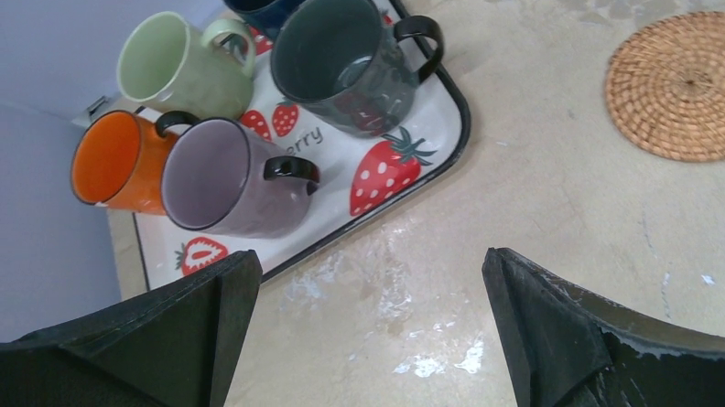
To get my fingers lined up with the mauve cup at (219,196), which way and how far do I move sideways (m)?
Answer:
0.137 m left
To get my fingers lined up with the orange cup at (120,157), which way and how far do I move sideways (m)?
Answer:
0.250 m left
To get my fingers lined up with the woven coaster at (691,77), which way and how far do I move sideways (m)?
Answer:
0.208 m right
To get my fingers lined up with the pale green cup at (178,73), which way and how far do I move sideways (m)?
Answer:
0.172 m left
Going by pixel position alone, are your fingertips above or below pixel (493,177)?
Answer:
below
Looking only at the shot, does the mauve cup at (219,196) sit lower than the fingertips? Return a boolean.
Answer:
false
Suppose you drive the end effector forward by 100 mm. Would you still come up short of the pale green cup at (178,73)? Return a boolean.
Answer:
true
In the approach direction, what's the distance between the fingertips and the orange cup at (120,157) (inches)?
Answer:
7.5 in
